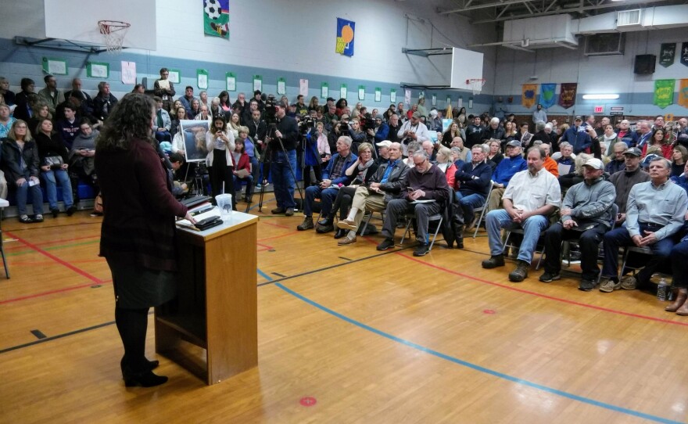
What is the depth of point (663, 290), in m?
4.523
